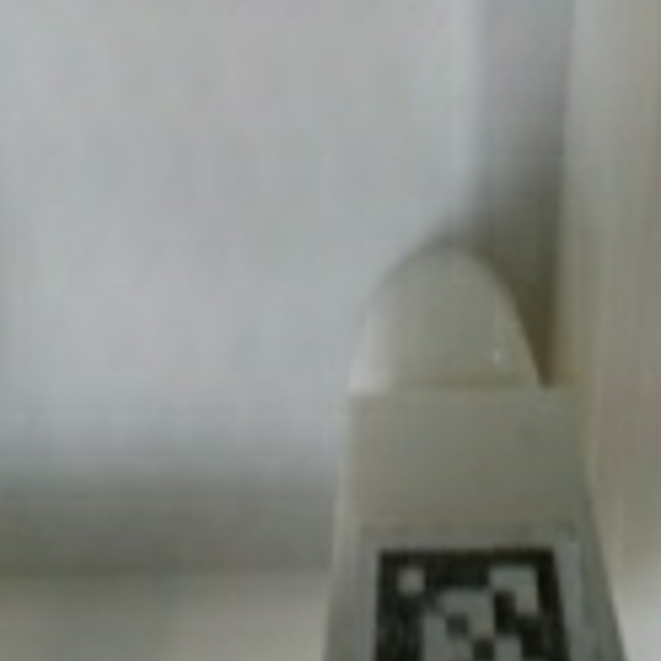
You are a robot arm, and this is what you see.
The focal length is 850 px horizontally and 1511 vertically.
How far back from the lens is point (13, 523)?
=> roughly 15.9 centimetres
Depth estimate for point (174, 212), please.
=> roughly 14.6 centimetres
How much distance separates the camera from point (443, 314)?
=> roughly 12.3 centimetres
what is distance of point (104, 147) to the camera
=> roughly 14.4 centimetres
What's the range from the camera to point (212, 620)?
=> roughly 15.6 centimetres
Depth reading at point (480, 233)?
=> roughly 14.7 centimetres
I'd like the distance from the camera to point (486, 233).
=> roughly 14.7 centimetres
